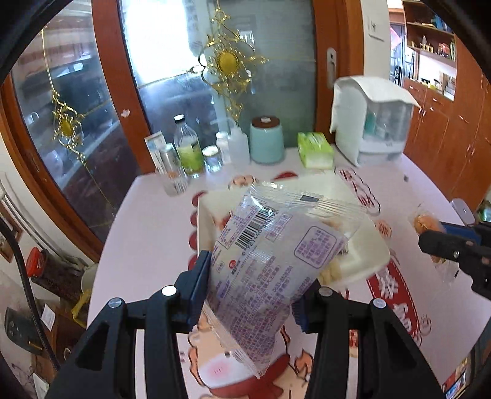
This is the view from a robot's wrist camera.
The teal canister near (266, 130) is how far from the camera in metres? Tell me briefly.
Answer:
It's about 0.509 m away.
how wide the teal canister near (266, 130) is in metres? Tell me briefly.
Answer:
roughly 0.103 m
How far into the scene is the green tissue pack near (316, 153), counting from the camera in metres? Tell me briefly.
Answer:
The depth is 0.518 m.
